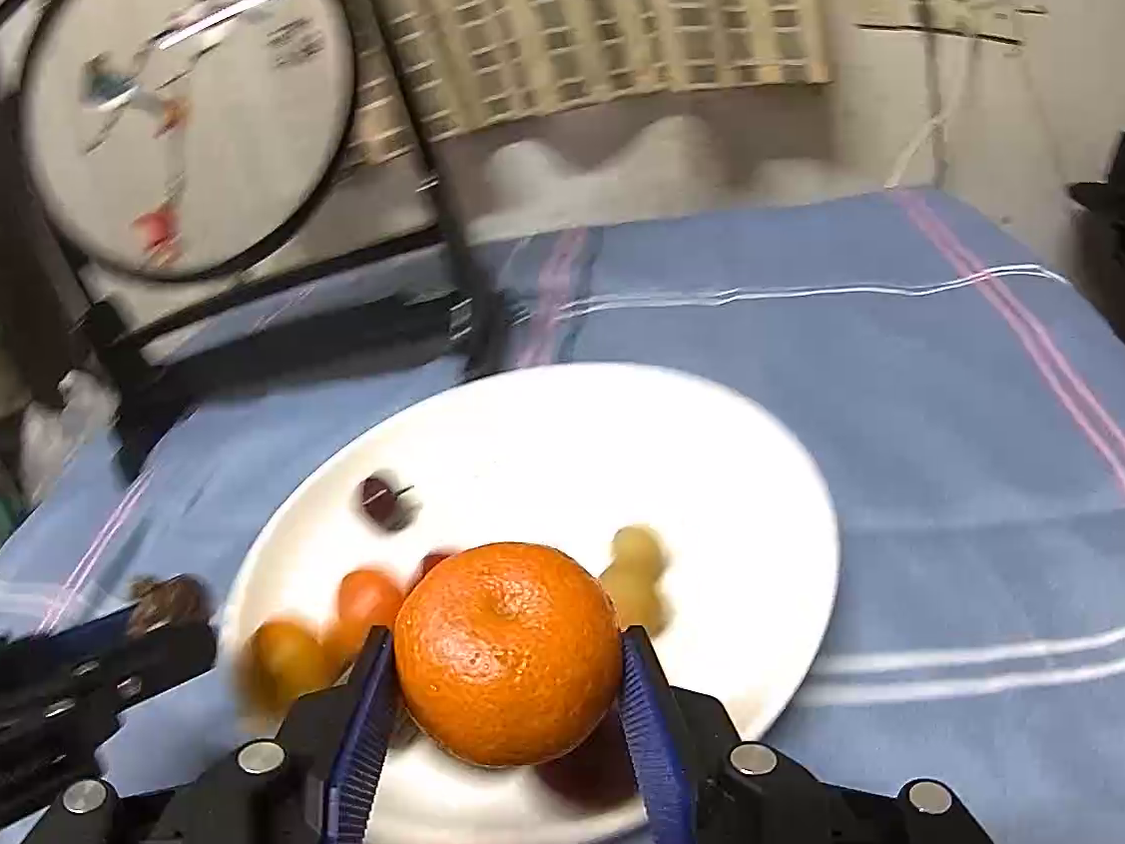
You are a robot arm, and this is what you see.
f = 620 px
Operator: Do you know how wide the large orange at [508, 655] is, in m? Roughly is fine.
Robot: 0.04 m
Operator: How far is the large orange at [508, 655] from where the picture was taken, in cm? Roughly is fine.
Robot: 10 cm
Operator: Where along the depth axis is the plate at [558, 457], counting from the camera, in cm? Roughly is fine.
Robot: 32 cm
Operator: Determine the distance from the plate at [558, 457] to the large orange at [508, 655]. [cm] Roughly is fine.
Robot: 22 cm
